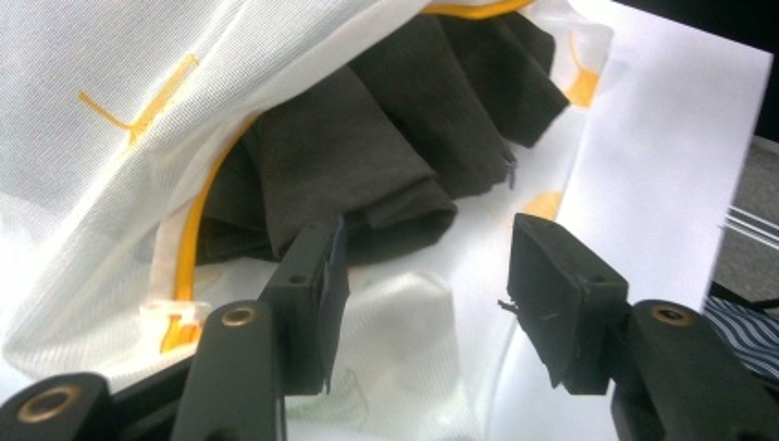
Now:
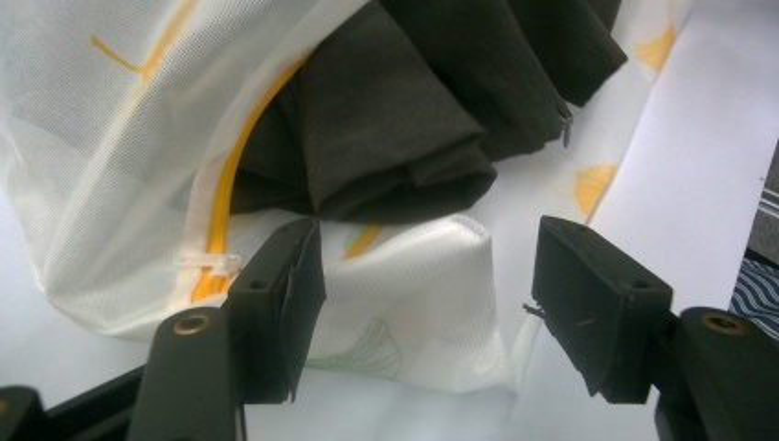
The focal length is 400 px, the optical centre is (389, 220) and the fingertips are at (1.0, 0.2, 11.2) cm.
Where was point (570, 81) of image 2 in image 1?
[520, 124]
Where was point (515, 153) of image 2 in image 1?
[464, 195]
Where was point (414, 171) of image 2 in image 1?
[369, 215]
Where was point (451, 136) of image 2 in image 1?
[403, 180]
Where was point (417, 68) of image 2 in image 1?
[372, 115]
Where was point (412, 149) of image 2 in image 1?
[365, 194]
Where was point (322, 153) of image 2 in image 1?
[278, 202]
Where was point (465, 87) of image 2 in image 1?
[418, 131]
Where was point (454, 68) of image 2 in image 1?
[408, 114]
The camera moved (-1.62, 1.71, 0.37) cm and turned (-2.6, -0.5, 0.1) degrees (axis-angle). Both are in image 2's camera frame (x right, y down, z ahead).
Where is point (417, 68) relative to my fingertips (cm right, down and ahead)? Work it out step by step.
Same point in image 1: (372, 115)
Lens distortion: small
Corrected for the turn = (372, 115) rotated by (2.6, 0.5, -0.1) degrees = (375, 95)
Parallax in x = 375 - 417 = -42 px
Pixels from centre = 375 - 389 = -14 px
Depth = (focal length × move right - pixels from centre × move ahead) / parallax = (400 × (-1.62) - (-14) × 0.37) / (-42) = (-648 - (-5.18)) / (-42) = -642.82 / (-42) = 15.3 cm
Right of the camera = (x - centre x) × depth / focal length = (417 - 389) × 15.3 / 400 = 1.1 cm
Down from the camera = (y - centre y) × depth / focal length = (68 - 220) × 15.3 / 400 = -5.8 cm
From the fingertips = (right, down, depth) - fingertips = (1.1, -5.8, 15.3) - (1.0, 0.2, 11.2) = (0.1, -6.0, 4.1) cm
Would the fingertips close on that exact spot? no
